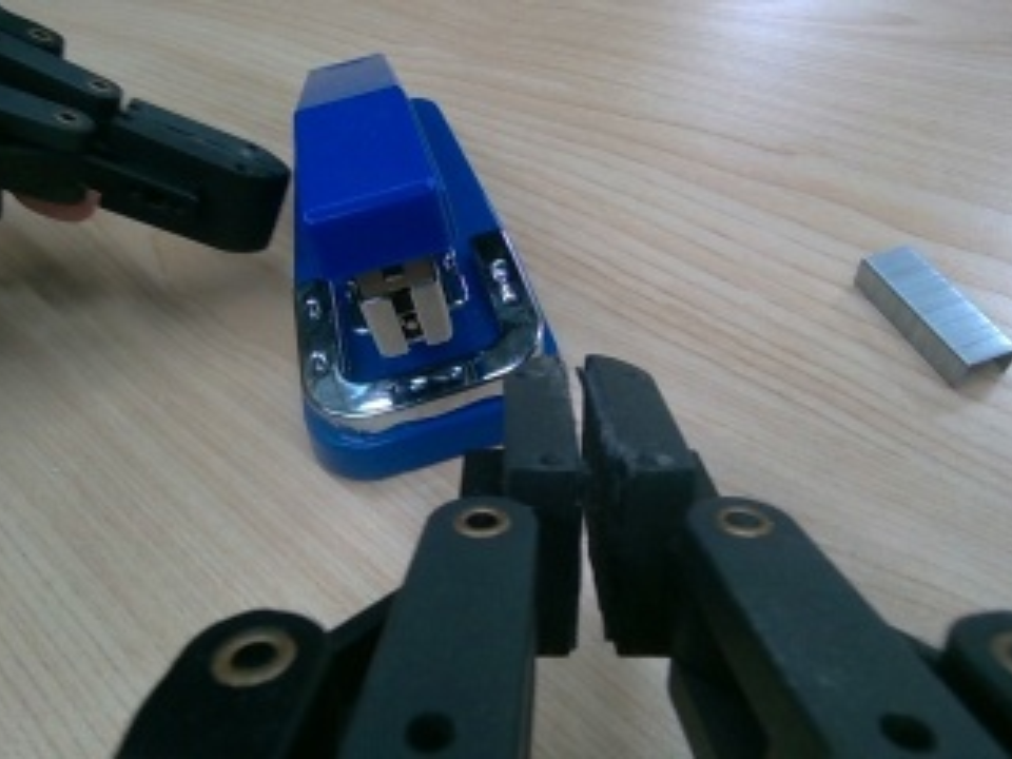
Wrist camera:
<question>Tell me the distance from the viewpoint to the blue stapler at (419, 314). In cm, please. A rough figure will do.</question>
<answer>Looks like 13cm.</answer>
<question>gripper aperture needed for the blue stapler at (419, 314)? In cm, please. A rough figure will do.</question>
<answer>Looks like 5cm.</answer>
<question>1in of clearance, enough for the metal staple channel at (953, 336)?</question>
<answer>Yes</answer>
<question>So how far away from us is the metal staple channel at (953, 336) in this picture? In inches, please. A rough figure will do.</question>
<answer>Looks like 6in.</answer>
